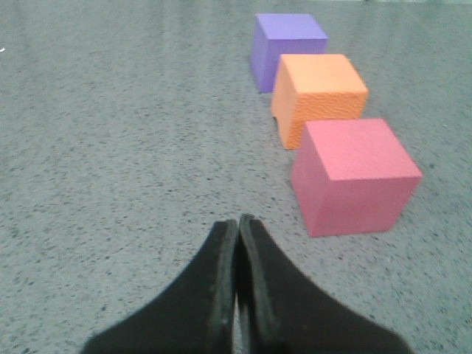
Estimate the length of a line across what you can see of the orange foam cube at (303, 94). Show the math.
Physical size: about 8.2 cm
Edge pixels: (271, 110), (355, 69)
Size in pixels = sqrt((355 - 271)^2 + (110 - 69)^2) = 93 px
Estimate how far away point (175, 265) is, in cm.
22.9
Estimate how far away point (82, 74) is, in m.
0.384
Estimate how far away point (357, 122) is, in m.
0.255
